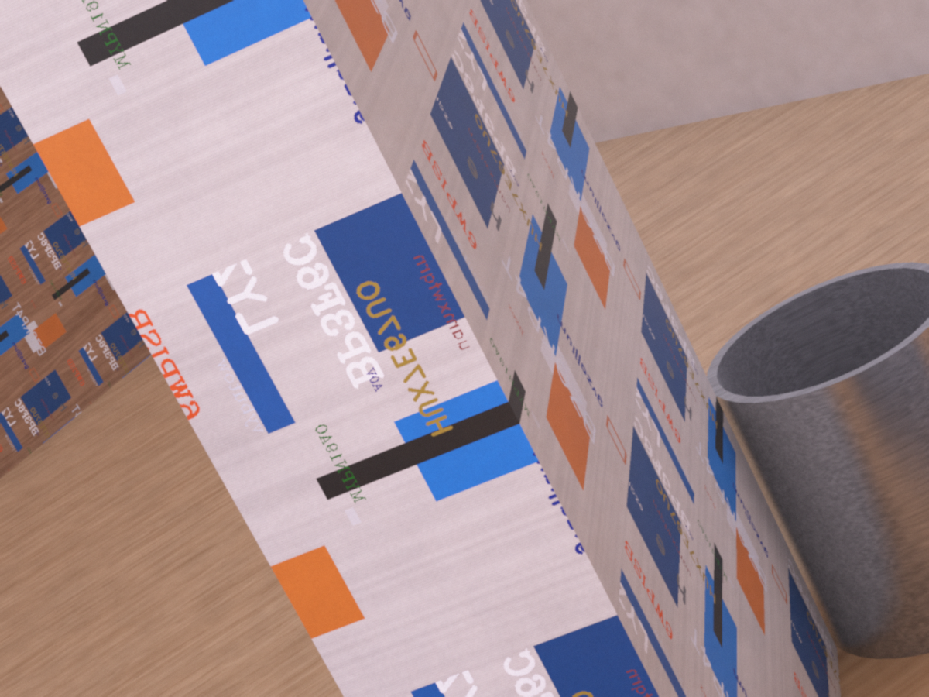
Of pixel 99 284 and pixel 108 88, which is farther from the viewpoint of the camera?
pixel 99 284

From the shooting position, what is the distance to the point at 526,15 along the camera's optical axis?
1.967 ft

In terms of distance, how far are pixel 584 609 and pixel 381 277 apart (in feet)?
0.247

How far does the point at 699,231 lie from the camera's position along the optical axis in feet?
11.945

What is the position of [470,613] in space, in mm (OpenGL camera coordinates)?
(1, -50, -462)

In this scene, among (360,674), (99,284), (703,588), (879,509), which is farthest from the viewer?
(99,284)

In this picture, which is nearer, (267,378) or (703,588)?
(267,378)

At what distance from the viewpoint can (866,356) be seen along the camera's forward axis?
0.688m

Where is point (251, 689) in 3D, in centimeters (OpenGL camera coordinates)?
(-25.4, -40.6, -292.5)

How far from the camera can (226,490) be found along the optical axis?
11.750 ft

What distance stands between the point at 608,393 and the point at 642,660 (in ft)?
0.255

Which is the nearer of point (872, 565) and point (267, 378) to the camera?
point (267, 378)

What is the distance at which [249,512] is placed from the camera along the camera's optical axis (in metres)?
0.458

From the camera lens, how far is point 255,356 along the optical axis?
1.461 feet

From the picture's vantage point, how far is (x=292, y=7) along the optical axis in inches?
16.48

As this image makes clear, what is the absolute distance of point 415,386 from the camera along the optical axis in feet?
1.458

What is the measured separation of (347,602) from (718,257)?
307.4 cm

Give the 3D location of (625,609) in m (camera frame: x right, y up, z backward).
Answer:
(0.031, -0.050, -0.466)

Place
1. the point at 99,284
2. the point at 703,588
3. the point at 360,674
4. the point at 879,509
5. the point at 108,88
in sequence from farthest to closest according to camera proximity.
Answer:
the point at 99,284, the point at 879,509, the point at 703,588, the point at 360,674, the point at 108,88

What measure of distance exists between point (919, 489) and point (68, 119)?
284 mm

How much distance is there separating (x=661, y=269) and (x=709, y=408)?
295.2 cm

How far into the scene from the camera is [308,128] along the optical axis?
16.81 inches

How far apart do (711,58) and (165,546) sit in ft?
4.116
